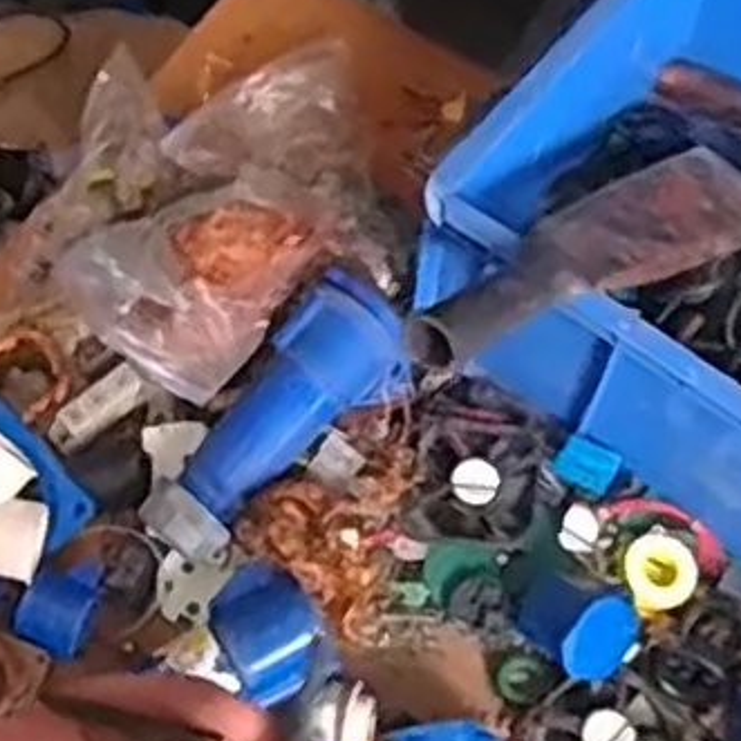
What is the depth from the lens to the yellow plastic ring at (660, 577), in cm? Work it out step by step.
Opposite edges: (661, 527), (661, 616)
Physical size across the line of sight: about 5.7 cm
Apparent size = 616 - 527 = 89 px
Focal length: about 1330 px
Distance from the camera = focal length * physical size / apparent size = 1330 * 5.7 / 89 = 85.2 cm
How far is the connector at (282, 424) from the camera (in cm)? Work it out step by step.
Opposite edges: (388, 302), (174, 552)
Physical size across the line of sight: about 21.2 cm
Apparent size = sqrt((388 - 174)^2 + (552 - 302)^2) = 329 px
Distance from the camera = focal length * physical size / apparent size = 1330 * 21.2 / 329 = 85.7 cm
